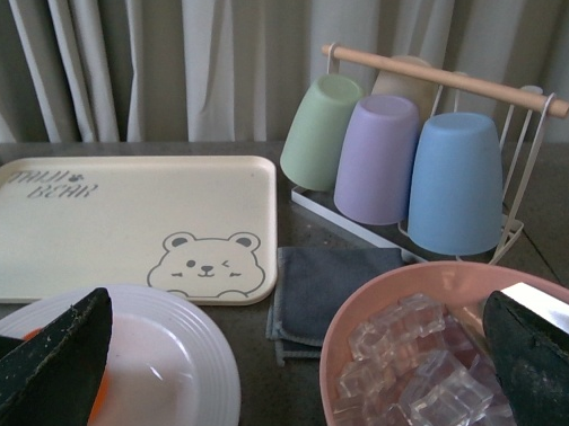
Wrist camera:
> Where along the depth axis is the point at (537, 351), counting from the camera? I need it in cm. Leave out the unit.
8.5
> From the camera, how far is the plate at (183, 379)? I need it in cm. Leave out the unit.
32.6
> the point at (376, 162) vs the point at (138, 263), which is further away
point at (138, 263)
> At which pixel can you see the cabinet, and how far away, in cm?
Cabinet not found
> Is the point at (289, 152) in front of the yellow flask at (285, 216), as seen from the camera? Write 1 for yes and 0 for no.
Not in this picture
